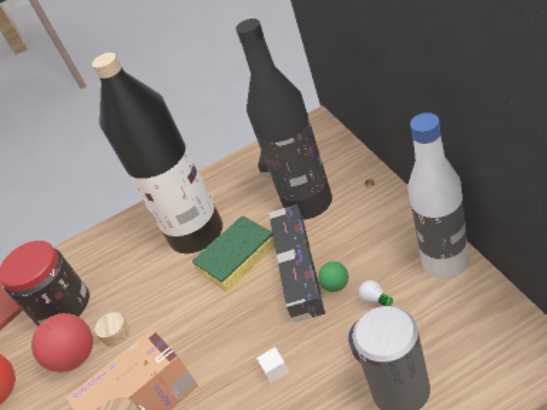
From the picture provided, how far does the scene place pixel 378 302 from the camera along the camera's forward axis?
82.7 centimetres

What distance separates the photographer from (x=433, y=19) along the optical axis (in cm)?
66.7

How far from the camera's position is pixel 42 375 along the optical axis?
2.998 ft

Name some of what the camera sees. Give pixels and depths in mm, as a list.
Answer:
- bottle (155,158): 876 mm
- cylinder (111,329): 904 mm
- jar (43,282): 907 mm

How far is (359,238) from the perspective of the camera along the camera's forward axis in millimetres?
927

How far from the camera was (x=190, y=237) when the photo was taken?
97.5 cm

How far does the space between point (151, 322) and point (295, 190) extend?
0.269 metres

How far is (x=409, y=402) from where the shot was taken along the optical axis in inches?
27.68

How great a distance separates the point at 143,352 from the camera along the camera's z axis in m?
0.801

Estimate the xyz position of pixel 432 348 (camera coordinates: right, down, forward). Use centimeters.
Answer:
(18.6, 16.7, 77.6)

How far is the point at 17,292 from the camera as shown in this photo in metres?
0.908

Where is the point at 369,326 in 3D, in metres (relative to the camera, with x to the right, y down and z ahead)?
(0.097, 0.123, 0.675)

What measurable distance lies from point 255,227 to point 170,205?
4.87 inches

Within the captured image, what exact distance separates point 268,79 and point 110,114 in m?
0.200
